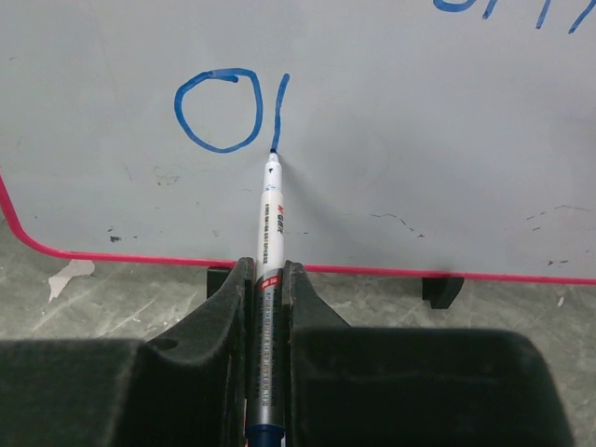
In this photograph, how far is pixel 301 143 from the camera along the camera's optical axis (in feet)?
0.631

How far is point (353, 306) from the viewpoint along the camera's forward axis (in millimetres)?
292

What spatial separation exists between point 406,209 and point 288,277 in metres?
0.125

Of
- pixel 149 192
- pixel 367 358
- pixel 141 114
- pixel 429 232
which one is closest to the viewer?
pixel 367 358

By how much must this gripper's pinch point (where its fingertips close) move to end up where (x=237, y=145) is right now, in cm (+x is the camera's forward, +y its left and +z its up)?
(4.0, 2.1, 5.4)

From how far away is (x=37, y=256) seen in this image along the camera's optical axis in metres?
0.251

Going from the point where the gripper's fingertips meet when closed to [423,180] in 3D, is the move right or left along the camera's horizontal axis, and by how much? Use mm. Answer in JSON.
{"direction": "right", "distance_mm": 75}

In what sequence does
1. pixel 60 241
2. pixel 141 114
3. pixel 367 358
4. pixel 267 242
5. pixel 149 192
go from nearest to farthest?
pixel 367 358 → pixel 267 242 → pixel 141 114 → pixel 149 192 → pixel 60 241

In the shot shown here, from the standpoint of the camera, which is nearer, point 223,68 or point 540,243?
point 223,68

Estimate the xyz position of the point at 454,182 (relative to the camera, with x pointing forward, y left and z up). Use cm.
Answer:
(22.0, -8.5, 2.2)

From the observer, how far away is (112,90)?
0.538 ft

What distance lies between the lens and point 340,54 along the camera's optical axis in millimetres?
162

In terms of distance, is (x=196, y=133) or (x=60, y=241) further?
(x=60, y=241)

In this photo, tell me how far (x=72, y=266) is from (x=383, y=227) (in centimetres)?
19.7

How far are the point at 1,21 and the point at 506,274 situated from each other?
0.313m

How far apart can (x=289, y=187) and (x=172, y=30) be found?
0.092m

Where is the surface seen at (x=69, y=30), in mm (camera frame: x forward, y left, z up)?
(146, 84, 71)

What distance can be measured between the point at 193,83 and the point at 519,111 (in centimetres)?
14.9

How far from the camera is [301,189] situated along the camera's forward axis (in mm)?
214

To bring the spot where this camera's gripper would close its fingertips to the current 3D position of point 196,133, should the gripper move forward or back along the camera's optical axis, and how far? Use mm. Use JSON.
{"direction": "forward", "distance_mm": 33}

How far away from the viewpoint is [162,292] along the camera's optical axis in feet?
0.870

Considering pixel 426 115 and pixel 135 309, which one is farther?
pixel 135 309

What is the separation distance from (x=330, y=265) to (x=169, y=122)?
137mm

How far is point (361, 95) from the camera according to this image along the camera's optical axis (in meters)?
0.177

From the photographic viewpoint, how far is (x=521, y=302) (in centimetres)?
32.2

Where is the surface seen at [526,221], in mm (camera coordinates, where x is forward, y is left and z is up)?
(248, -140, 1)

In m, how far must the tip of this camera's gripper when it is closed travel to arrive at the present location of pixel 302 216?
0.083
